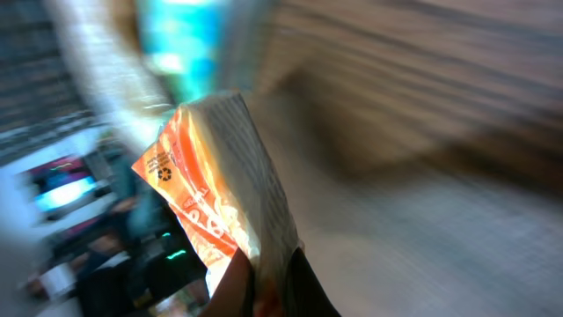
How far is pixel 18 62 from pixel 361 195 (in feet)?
2.492

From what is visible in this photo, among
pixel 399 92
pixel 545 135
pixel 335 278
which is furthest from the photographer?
pixel 335 278

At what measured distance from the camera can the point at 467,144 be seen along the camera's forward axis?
0.075 meters

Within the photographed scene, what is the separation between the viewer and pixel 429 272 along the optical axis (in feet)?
0.339

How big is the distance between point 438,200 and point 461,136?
0.023 m

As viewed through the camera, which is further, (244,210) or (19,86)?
(19,86)

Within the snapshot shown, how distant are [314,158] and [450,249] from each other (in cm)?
6.1

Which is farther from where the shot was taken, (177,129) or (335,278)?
(335,278)

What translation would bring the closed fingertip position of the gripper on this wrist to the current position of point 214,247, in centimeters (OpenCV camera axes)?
(-2.3, -0.2, 0.8)

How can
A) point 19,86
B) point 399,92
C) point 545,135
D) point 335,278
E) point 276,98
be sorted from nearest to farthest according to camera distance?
point 545,135
point 399,92
point 276,98
point 335,278
point 19,86

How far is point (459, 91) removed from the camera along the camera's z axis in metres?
0.071

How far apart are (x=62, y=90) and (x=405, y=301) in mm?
764

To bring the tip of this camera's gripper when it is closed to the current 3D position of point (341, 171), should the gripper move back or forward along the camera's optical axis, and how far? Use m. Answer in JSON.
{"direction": "forward", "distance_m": 0.022}

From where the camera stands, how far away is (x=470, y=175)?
0.255 feet

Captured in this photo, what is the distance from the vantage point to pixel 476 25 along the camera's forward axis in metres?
0.063

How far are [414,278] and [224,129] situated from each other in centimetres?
9.2

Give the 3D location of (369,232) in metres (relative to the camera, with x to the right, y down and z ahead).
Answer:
(0.038, 0.031, 0.120)

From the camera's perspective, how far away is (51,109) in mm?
620

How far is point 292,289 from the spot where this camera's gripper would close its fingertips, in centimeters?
1.7

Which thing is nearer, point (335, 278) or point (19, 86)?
point (335, 278)

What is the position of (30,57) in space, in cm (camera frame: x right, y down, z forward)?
(-51.3, -20.5, 58.3)

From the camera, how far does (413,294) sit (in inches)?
4.52

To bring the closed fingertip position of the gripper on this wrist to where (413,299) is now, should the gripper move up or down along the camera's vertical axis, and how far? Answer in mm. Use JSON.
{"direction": "down", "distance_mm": 24}

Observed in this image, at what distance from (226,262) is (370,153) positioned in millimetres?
64

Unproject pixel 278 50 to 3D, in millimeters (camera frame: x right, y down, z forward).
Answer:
(0, -43, 115)

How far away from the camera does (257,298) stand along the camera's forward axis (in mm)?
72

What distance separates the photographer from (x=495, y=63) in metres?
0.063
